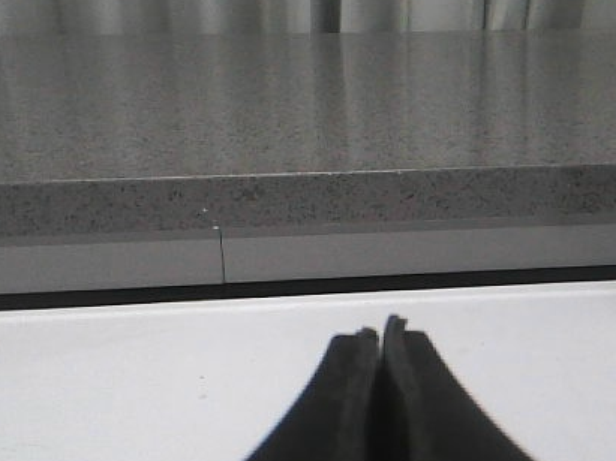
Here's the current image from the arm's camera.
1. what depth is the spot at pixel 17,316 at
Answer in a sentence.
The spot at pixel 17,316 appears at a camera distance of 54.1 centimeters.
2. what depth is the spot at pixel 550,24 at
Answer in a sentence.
The spot at pixel 550,24 appears at a camera distance of 109.2 centimeters.
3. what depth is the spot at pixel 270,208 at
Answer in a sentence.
The spot at pixel 270,208 appears at a camera distance of 51.4 centimeters.
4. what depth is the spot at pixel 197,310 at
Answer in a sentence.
The spot at pixel 197,310 appears at a camera distance of 53.5 centimeters.
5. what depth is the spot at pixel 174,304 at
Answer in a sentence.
The spot at pixel 174,304 appears at a camera distance of 54.3 centimeters.
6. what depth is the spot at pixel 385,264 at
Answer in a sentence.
The spot at pixel 385,264 appears at a camera distance of 54.5 centimeters.
